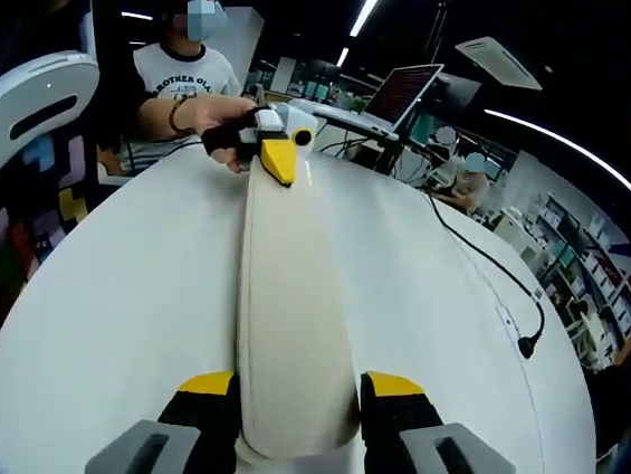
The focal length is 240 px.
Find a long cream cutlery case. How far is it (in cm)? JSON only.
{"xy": [294, 301], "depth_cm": 12.2}
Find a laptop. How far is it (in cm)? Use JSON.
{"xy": [401, 94], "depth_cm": 47.1}
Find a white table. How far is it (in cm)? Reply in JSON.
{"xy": [115, 313], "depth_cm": 12.4}
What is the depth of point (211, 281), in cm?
17.3
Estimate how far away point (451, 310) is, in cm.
23.8
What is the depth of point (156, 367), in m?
0.112
